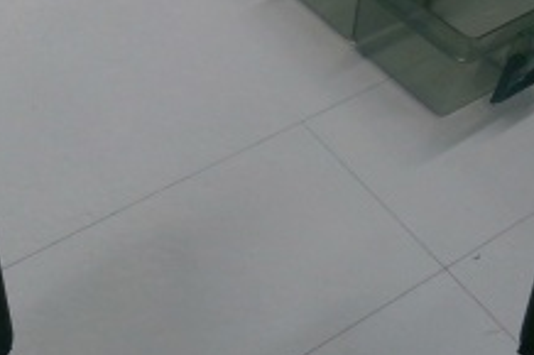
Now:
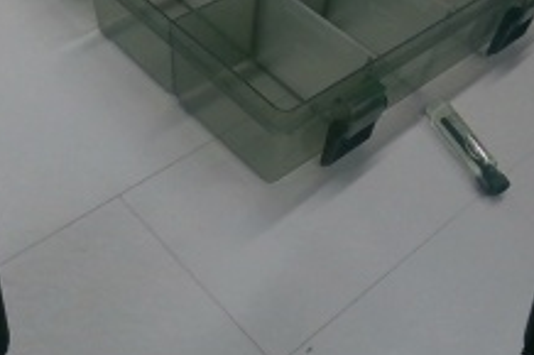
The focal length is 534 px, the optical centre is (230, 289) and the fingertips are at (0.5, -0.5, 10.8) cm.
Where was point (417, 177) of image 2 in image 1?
out of view
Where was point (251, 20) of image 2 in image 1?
out of view
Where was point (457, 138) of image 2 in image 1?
out of view
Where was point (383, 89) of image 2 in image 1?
out of view
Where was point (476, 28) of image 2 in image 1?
out of view
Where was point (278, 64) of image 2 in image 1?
[452, 14]
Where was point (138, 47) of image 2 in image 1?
out of view
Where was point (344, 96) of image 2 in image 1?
[527, 30]
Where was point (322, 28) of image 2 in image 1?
out of view
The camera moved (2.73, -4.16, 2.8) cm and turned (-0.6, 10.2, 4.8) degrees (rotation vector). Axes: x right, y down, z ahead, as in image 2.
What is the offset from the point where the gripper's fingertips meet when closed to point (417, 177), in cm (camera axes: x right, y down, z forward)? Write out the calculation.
Match in image 1: out of view, so can't triangulate
Estimated depth ≈ 22.6 cm
Right of the camera = (x - centre x) * depth / focal length = (417 - 230) * 22.6 / 534 = 7.9 cm
Down from the camera = (y - centre y) * depth / focal length = (177 - 289) * 22.6 / 534 = -4.7 cm
Offset = (right, down, depth) - fingertips = (7.9, -4.7, 22.6) - (0.5, -0.5, 10.8) = (7.4, -4.2, 11.8) cm
Between the fingers? no
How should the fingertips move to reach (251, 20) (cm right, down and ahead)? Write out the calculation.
Match in image 1: out of view, so can't triangulate
Estimated depth ≈ 23.5 cm
Right of the camera = (x - centre x) * depth / focal length = (251 - 230) * 23.5 / 534 = 0.9 cm
Down from the camera = (y - centre y) * depth / focal length = (20 - 289) * 23.5 / 534 = -11.8 cm
Offset = (right, down, depth) - fingertips = (0.9, -11.8, 23.5) - (0.5, -0.5, 10.8) = (0.4, -11.3, 12.7) cm
Between the fingers? no
